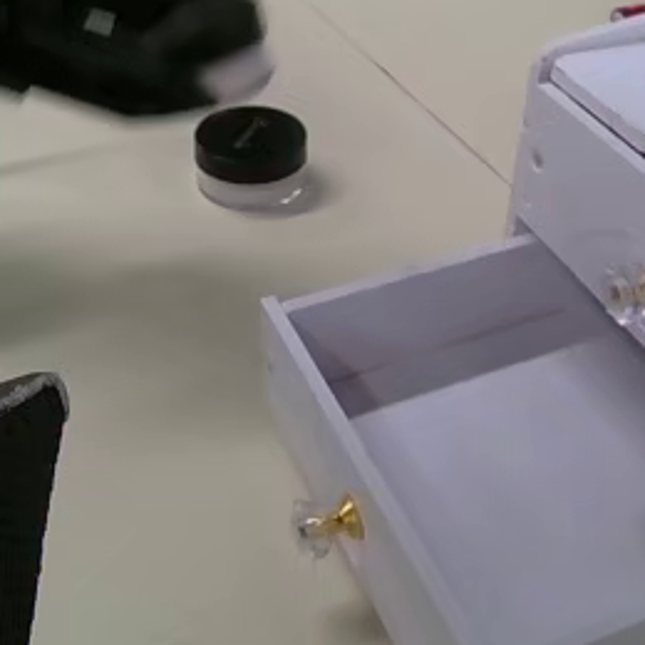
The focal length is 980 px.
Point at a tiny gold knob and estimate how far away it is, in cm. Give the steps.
Position in the image: (316, 527)
Edges: (296, 535), (358, 515)
Size in the image = √((358 - 296)² + (535 - 515)²) = 65 px
Real size ≈ 1.9 cm
Depth = focal length · real size / size in the image = 980 · 1.9 / 65 = 28.6 cm
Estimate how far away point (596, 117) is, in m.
0.291
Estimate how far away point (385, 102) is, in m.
0.552
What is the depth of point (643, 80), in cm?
29.8
